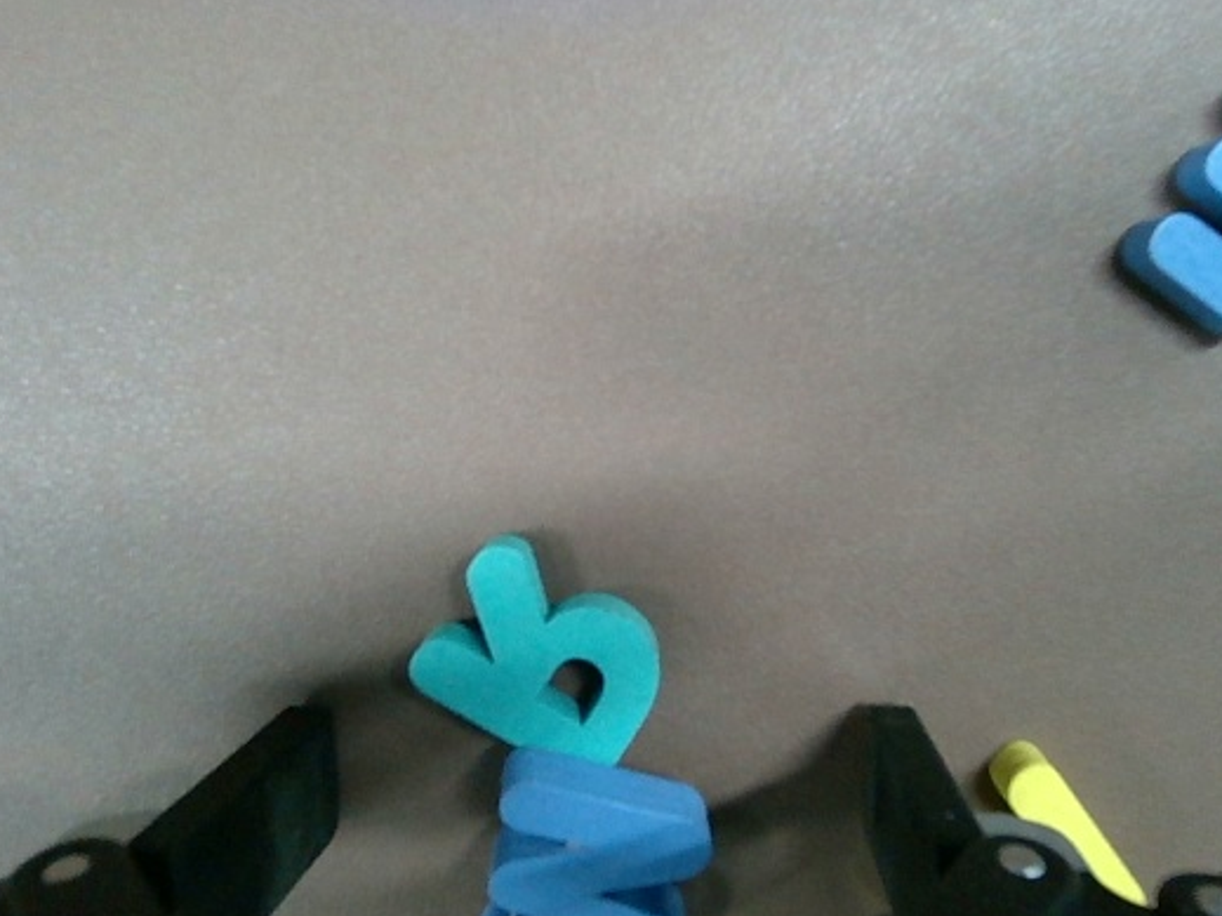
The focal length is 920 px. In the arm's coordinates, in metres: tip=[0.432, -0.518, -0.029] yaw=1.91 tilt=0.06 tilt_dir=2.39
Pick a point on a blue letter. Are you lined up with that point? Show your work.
Blue letter: pixel (592, 858)
Where the gripper would land: (599, 750)
Offset right in the image ~ 0.000 m
Offset up in the image ~ -0.001 m
Image right, in the arm's axes = (cos(yaw), sin(yaw)) = (cos(1.91), sin(1.91)) = (-0.333, 0.943)
Image up, in the arm's axes = (-sin(yaw), cos(yaw)) = (-0.943, -0.333)
Move = offset right * image right + offset up * image up = 0.000 * (-0.333, 0.943) + (-0.001) * (-0.943, -0.333) = (0.001, 0.000) m
Target = tip + move = (0.432, -0.518) + (0.001, 0.000) = (0.433, -0.518) m
Length of the move = sqrt(0.001**2 + 0.000**2) = 0.001 m
Lined up (within 0.02 m)? 0.001 < 0.02, so yes
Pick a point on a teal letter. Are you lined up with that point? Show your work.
Teal letter: pixel (540, 653)
Where the gripper would land: (599, 750)
Offset right in the image ~ -0.008 m
Offset up in the image ~ 0.028 m
Image right, in the arm's axes = (cos(yaw), sin(yaw)) = (cos(1.91), sin(1.91)) = (-0.333, 0.943)
Image up, in the arm's axes = (-sin(yaw), cos(yaw)) = (-0.943, -0.333)
Move = offset right * image right + offset up * image up = -0.008 * (-0.333, 0.943) + 0.028 * (-0.943, -0.333) = (-0.024, -0.017) m
Target = tip + move = (0.432, -0.518) + (-0.024, -0.017) = (0.408, -0.535) m
Length of the move = sqrt((-0.024)**2 + (-0.017)**2) = 0.029 m
Lined up (within 0.02 m)? 0.029 >= 0.02, so no
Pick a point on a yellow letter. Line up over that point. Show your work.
Yellow letter: pixel (1065, 815)
Where the gripper would land: (599, 750)
Offset right in the image ~ 0.070 m
Offset up in the image ~ 0.001 m
Image right, in the arm's axes = (cos(yaw), sin(yaw)) = (cos(1.91), sin(1.91)) = (-0.333, 0.943)
Image up, in the arm's axes = (-sin(yaw), cos(yaw)) = (-0.943, -0.333)
Move = offset right * image right + offset up * image up = 0.070 * (-0.333, 0.943) + 0.001 * (-0.943, -0.333) = (-0.024, 0.066) m
Target = tip + move = (0.432, -0.518) + (-0.024, 0.066) = (0.408, -0.452) m
Length of the move = sqrt((-0.024)**2 + 0.066**2) = 0.070 m
Already lined up (within 0.02 m)? 0.070 >= 0.02, so no
